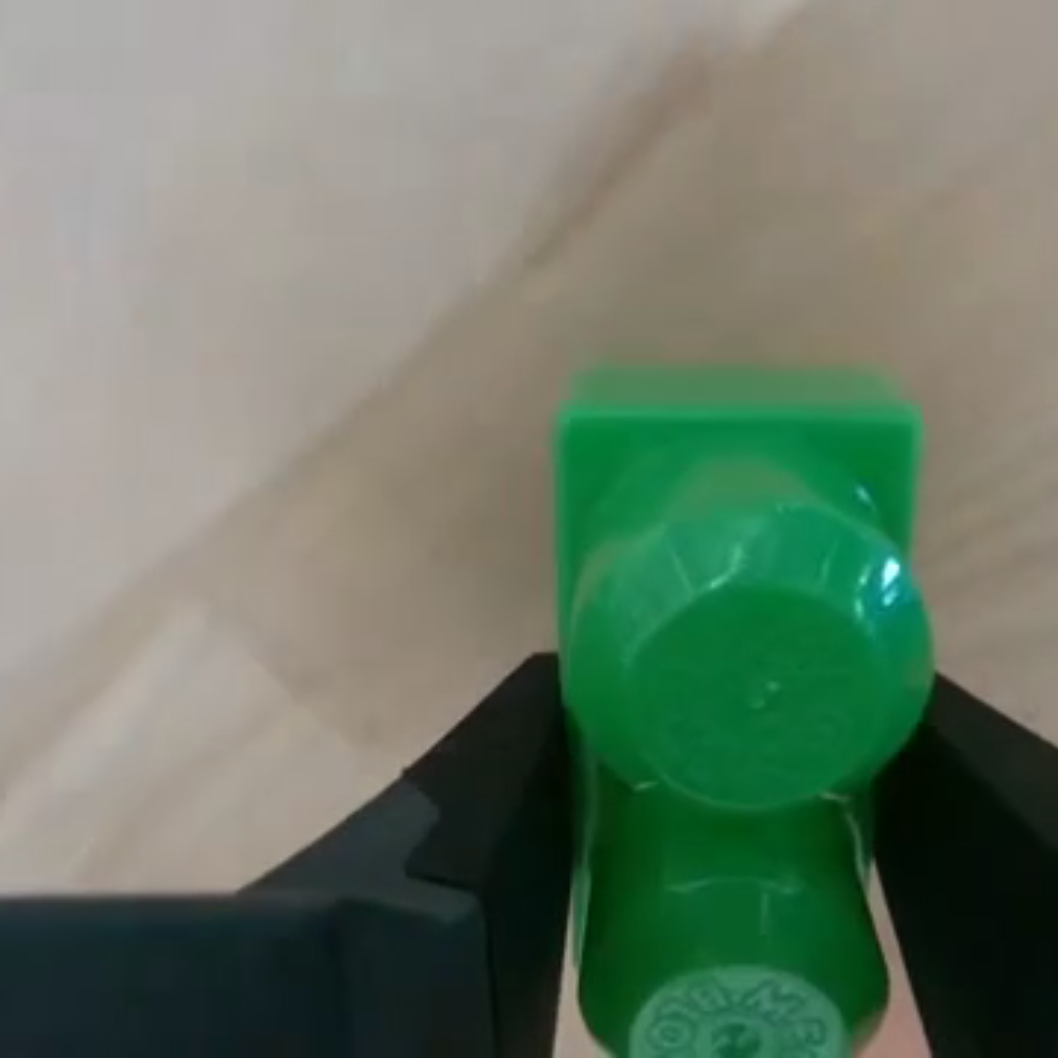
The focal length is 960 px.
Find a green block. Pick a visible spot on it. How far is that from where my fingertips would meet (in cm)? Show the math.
Where the fingertips would meet: at (713, 705), depth ≈ 11.0 cm
Green block: at (739, 706), depth ≈ 7.1 cm
Ahead = object depth - fingertip depth = 7.1 - 11.0 = -3.9 cm
Right of the fingertips ≈ -0.2 cm
Down from the fingertips ≈ -0.7 cm
Straight-line distance = √(ahead² + right² + down²) = √((-3.9)² + (-0.2)² + (-0.7)²) = 4.0 cm
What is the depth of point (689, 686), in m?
0.070
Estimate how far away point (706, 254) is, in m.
0.104
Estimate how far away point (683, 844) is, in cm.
7.7
